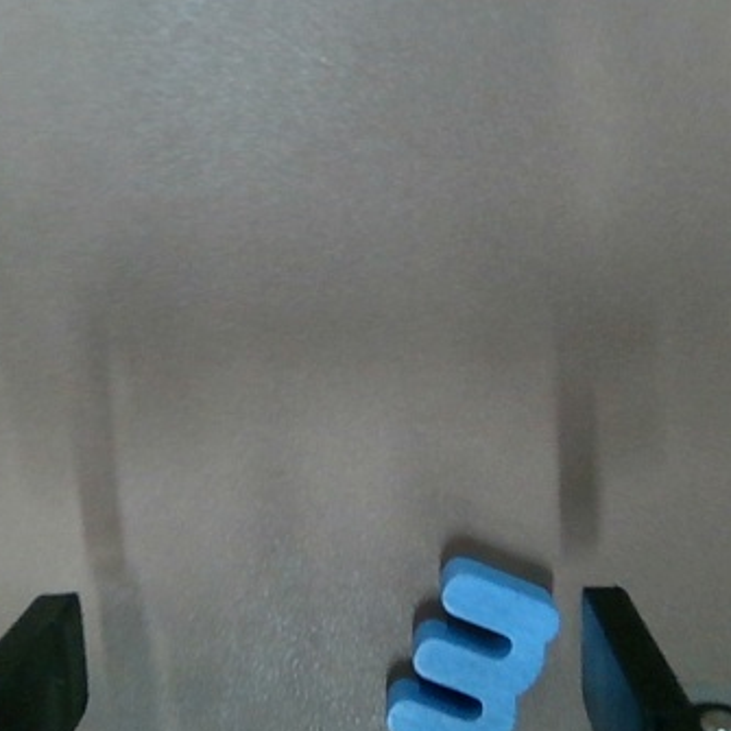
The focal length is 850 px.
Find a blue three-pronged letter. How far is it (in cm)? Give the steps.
Location: (474, 649)
Endpoints: (416, 639), (530, 688)
Apparent span = sqrt((530 - 416)**2 + (688 - 639)**2) = 124 px
Actual span ~ 2.4 cm
Distance from the camera = focal length * actual span / apparent span = 850 * 2.4 / 124 = 16.5 cm
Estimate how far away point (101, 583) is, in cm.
16.6
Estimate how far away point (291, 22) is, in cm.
15.6
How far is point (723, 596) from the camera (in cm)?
17.0
